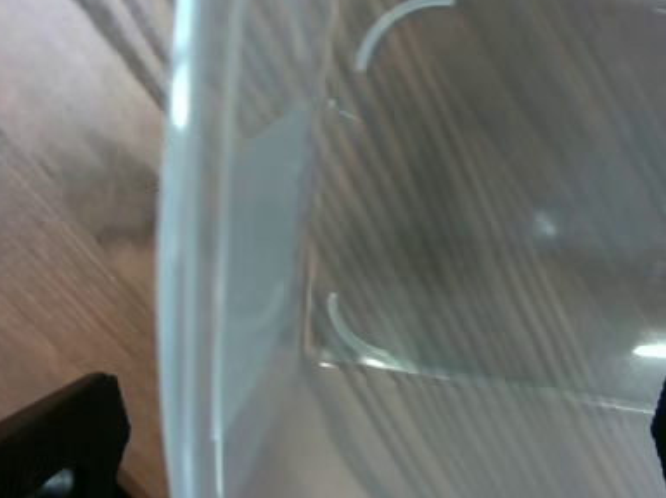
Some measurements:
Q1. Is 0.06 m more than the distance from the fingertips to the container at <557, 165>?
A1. No

